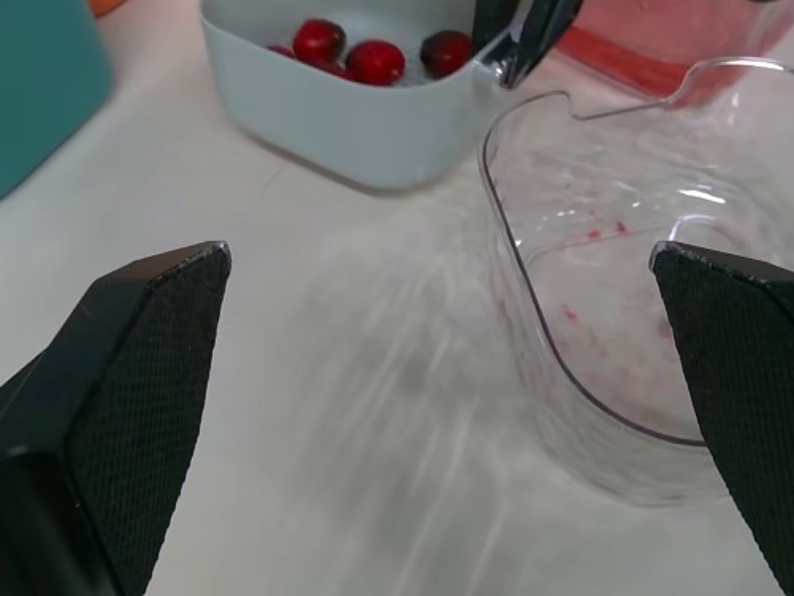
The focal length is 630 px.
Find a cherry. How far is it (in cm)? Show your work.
Location: (374, 64)
Endpoints: (346, 62), (404, 62)
Apparent size = 404 − 346 = 58 px
Physical size ≈ 3.4 cm
Distance = focal length × physical size ÷ apparent size = 630 × 3.4 ÷ 58 = 36.9 cm
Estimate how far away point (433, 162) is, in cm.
31.4
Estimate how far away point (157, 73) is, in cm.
40.8
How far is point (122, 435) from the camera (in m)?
0.063
